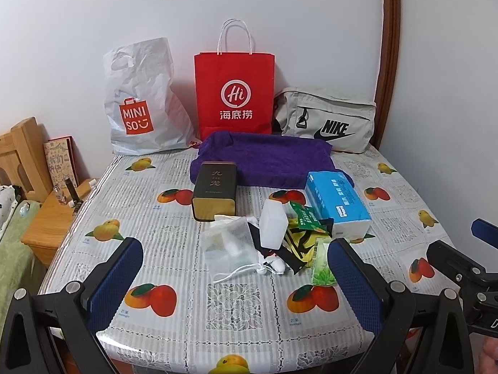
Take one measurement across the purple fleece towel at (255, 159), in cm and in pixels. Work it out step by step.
True span: about 35.0 cm
Endpoints: (198, 156), (334, 165)
Span in the image = sqrt((334 - 198)^2 + (165 - 156)^2) = 136 px
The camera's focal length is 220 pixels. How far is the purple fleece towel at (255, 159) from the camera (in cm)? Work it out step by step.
Distance from the camera = focal length * true span / span in the image = 220 * 35.0 / 136 = 56.6 cm
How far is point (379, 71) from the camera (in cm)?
69.3
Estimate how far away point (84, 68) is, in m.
0.59
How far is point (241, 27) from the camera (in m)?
0.60
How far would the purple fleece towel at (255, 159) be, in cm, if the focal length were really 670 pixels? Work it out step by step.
Distance from the camera = focal length * true span / span in the image = 670 * 35.0 / 136 = 172.4 cm
